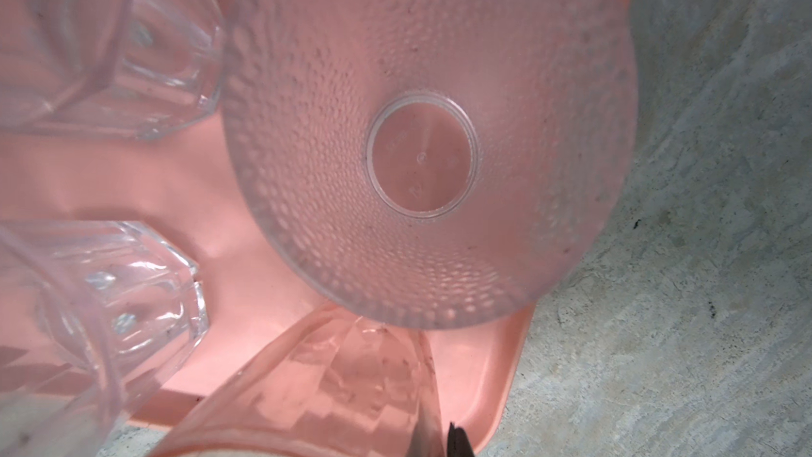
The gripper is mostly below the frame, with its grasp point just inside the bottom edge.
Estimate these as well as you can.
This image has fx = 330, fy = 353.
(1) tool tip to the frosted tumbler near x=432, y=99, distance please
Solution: 11.9 cm.
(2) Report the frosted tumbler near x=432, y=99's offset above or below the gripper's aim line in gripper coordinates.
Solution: 8.3 cm up.
